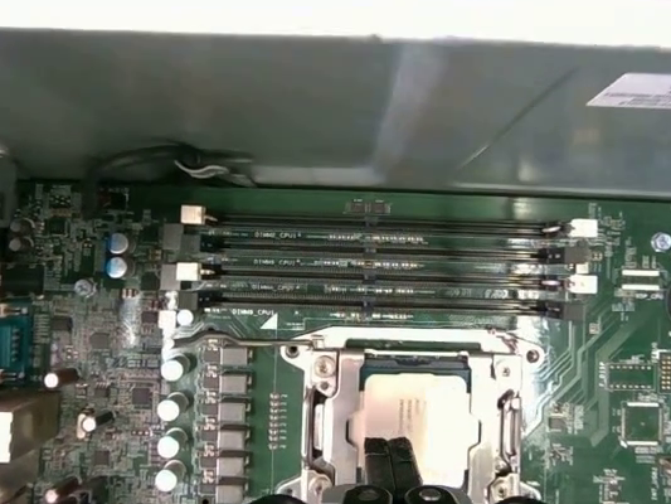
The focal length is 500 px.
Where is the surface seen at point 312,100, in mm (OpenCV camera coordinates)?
(-5, -33, 110)

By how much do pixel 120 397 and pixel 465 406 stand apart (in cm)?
13.3

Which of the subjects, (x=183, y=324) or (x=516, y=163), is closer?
(x=516, y=163)

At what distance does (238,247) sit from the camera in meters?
0.196

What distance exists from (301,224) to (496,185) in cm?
7.7

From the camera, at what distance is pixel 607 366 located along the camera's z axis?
0.194m

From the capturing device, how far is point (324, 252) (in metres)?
0.195

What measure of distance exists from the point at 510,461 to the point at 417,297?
0.072 meters

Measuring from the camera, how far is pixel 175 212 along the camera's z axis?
0.649ft

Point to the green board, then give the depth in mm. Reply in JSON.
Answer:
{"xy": [604, 363], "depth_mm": 194}

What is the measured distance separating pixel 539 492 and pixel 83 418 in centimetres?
17.6

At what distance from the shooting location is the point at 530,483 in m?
0.192

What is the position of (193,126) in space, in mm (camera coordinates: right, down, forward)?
(-39, -35, 139)

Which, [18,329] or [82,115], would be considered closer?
[82,115]

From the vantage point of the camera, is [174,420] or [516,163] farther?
[174,420]

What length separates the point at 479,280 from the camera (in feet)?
0.635

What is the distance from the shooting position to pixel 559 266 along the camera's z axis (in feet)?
0.611

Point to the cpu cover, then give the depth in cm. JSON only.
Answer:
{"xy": [350, 416], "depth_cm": 18.6}

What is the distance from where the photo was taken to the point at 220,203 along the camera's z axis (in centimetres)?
19.8
